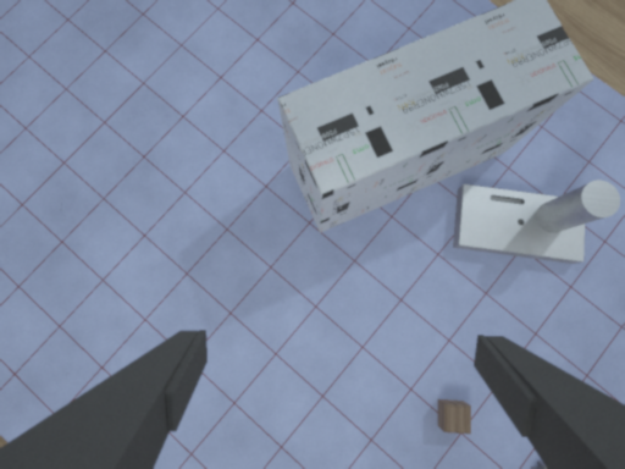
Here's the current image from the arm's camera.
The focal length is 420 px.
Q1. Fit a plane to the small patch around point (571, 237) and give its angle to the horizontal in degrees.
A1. Approximately 0°.

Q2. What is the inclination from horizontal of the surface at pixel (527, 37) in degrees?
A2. Approximately 0°.

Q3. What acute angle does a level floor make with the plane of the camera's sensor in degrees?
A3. Approximately 10°.

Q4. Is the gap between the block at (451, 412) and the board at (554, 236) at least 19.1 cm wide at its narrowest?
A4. Nope.

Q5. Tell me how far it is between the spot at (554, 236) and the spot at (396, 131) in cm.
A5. Approximately 17.9 cm.

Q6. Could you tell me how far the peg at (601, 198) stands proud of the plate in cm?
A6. Approximately 5.7 cm.

